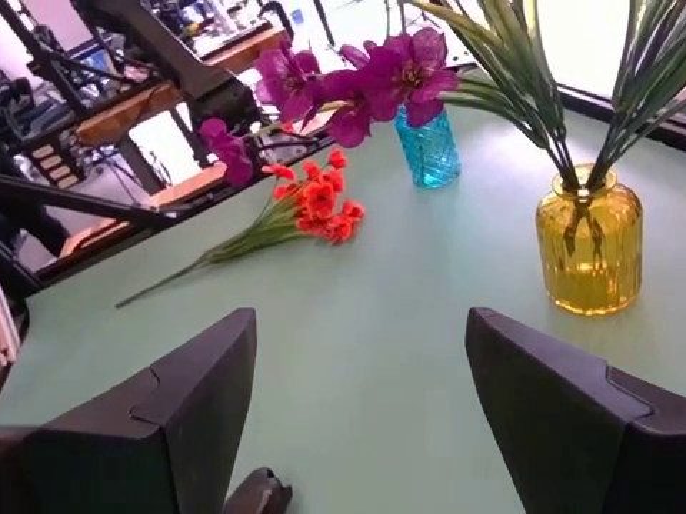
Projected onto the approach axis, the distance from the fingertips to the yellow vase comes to 17.2 centimeters.
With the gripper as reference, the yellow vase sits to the right.
